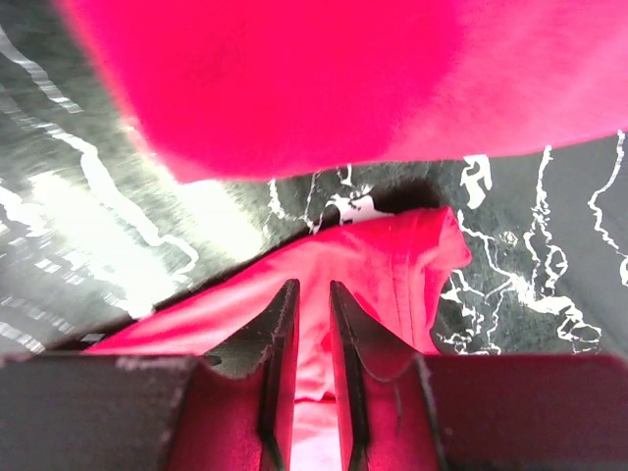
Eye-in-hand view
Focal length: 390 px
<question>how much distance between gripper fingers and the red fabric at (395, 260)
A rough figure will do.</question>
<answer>4 cm</answer>
